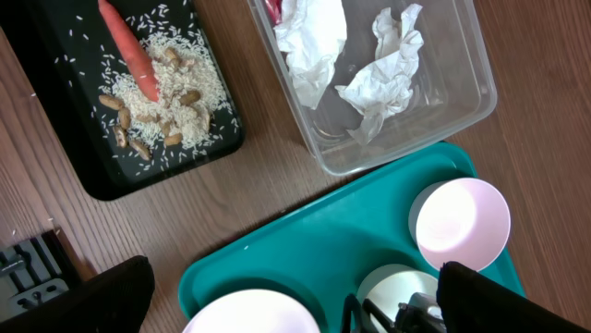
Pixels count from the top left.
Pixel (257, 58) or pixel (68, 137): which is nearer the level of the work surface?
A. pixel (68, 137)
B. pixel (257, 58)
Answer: B.
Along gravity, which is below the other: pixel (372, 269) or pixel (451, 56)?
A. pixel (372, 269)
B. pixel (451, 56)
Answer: A.
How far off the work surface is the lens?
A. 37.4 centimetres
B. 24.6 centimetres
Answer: A.
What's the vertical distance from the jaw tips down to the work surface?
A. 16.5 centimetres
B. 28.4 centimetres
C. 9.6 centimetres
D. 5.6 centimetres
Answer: B.
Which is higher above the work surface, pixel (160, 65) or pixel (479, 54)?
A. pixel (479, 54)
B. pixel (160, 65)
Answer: A.
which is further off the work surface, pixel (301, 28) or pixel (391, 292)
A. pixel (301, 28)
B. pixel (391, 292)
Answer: A.
